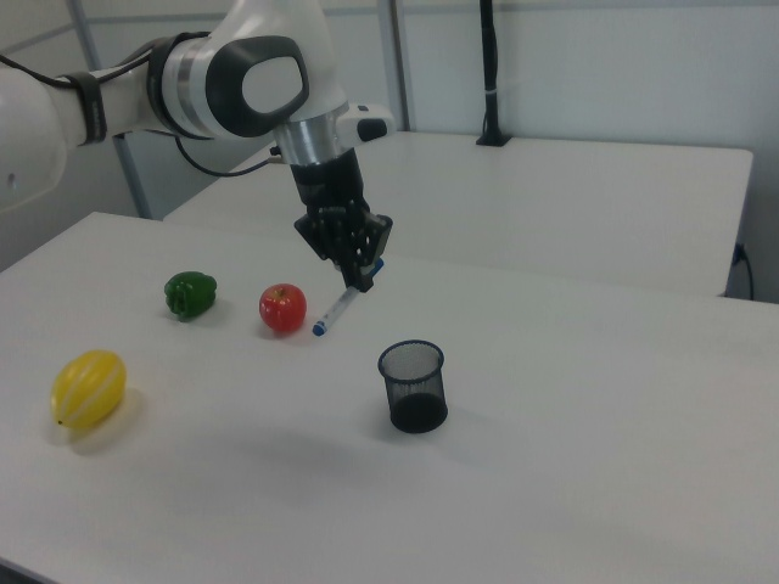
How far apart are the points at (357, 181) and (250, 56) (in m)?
0.197
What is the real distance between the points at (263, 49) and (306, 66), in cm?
6.0
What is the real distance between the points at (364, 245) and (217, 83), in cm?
27.7
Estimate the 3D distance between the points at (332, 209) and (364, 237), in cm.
5.3
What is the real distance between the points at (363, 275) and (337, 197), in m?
0.114
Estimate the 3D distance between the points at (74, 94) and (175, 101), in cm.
8.9
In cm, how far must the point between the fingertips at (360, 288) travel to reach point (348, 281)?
2.0
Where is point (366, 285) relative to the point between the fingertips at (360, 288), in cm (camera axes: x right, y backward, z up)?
0.8, 1.9, 0.4
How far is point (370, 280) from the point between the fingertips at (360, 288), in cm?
2.3
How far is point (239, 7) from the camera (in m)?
0.707
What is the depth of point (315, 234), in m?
0.894
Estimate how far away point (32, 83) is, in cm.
56.0
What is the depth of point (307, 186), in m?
0.810
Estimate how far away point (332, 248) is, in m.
0.873
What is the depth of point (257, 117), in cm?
69.2
